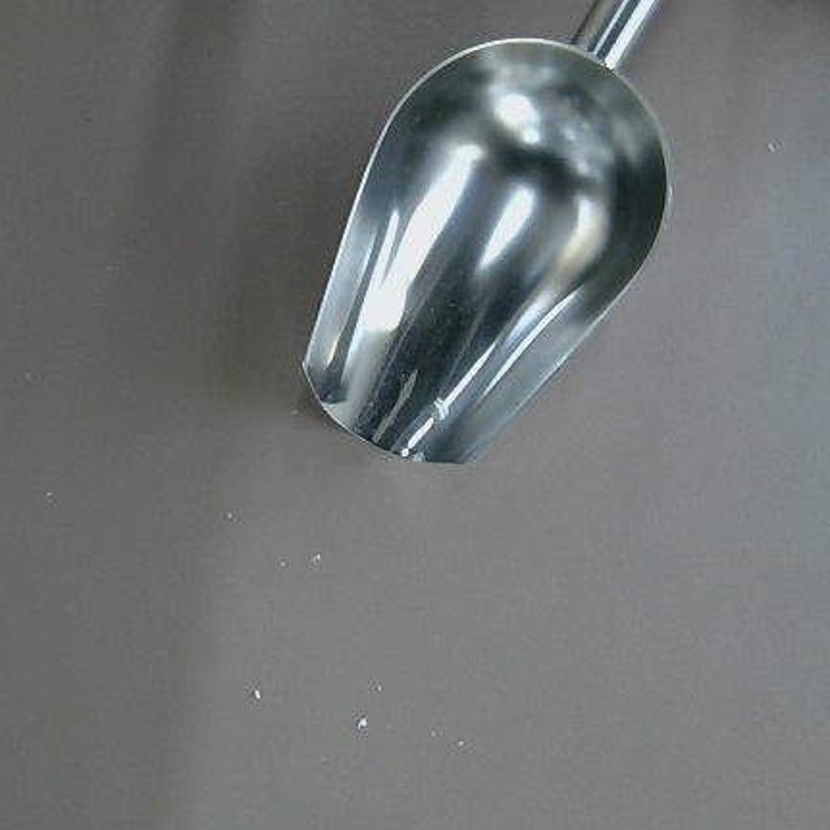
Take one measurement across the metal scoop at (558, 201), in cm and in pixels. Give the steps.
Physical size ~ 9.7 cm
Edge pixels: (382, 131), (654, 240)
Apparent size = sqrt((654 - 382)**2 + (240 - 131)**2) = 293 px
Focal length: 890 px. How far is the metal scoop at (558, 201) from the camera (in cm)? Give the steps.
Distance = focal length * physical size / apparent size = 890 * 9.7 / 293 = 29.5 cm
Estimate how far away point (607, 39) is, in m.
0.32
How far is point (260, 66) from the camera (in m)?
0.33
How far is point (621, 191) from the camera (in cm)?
29.6
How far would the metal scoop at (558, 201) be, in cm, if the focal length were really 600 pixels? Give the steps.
Distance = focal length * physical size / apparent size = 600 * 9.7 / 293 = 19.9 cm
